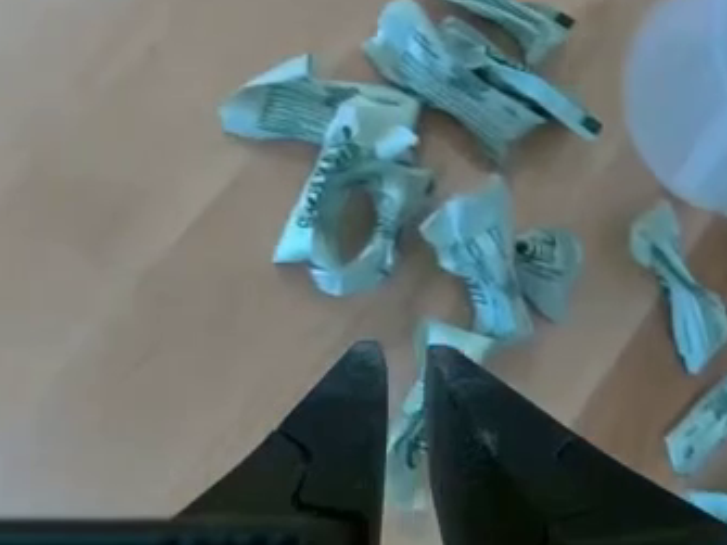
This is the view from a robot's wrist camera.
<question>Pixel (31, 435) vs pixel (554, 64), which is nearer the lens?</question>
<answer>pixel (31, 435)</answer>
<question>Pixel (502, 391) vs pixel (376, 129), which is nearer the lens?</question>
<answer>pixel (502, 391)</answer>
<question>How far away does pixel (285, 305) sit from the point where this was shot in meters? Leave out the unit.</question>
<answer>0.212</answer>
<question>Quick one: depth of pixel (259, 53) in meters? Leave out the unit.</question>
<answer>0.215</answer>
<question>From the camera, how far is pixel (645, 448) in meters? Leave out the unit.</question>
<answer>0.240</answer>
